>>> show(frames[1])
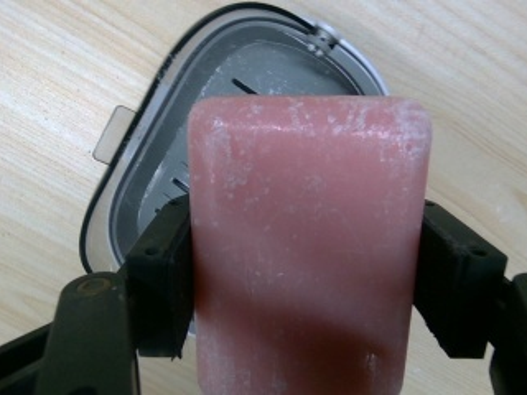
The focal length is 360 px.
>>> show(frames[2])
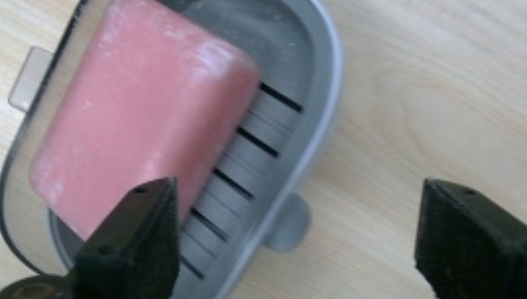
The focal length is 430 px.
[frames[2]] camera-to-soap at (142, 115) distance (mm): 157
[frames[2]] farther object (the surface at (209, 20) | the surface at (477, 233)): surface at (209, 20)
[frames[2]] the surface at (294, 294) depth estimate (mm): 195
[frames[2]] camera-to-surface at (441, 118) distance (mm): 185
